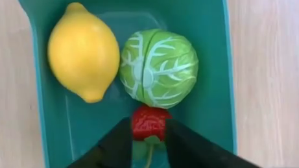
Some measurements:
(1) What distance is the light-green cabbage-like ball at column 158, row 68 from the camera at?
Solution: 116 mm
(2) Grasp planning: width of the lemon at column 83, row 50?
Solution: 41 mm
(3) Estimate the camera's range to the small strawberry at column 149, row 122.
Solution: 131 mm
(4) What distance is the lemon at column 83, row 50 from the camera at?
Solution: 106 mm
